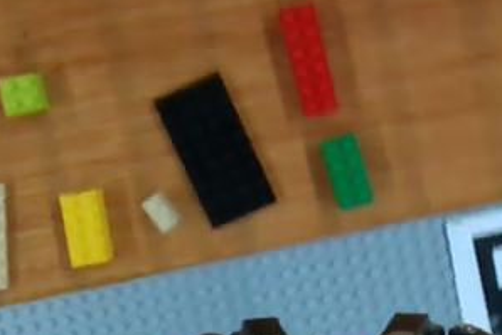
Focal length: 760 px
Question: Which horizontal direction in the camera image points from the yellow brick at (85, 204) toward the small green brick at (346, 170): left or right?
Options: right | left
Answer: right

Question: From which side should air be blown at the yellow brick at (85, 204) to move it away from the photo's middle, right or left?
Options: right | left
Answer: right

Question: Dragging the small green brick at (346, 170) to the left in the image: toward the centre or away from the centre?
Options: away from the centre | toward the centre
Answer: toward the centre

